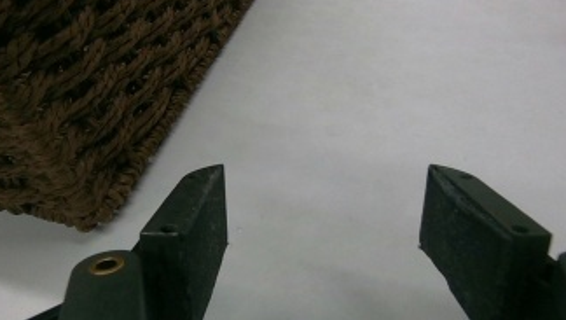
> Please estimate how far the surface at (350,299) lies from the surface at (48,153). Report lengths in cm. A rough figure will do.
About 10 cm apart.
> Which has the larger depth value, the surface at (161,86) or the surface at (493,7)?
The surface at (493,7) is the farther one.
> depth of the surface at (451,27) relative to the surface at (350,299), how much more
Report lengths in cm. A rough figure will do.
About 12 cm.
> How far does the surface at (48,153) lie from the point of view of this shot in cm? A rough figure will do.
Close to 11 cm.
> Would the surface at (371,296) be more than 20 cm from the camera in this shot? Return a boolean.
False
